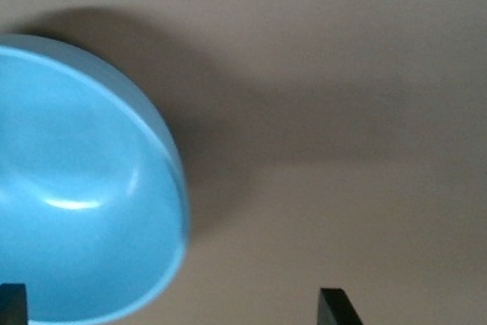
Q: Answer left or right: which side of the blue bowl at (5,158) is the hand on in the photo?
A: right
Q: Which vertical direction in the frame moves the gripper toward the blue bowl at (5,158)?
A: up
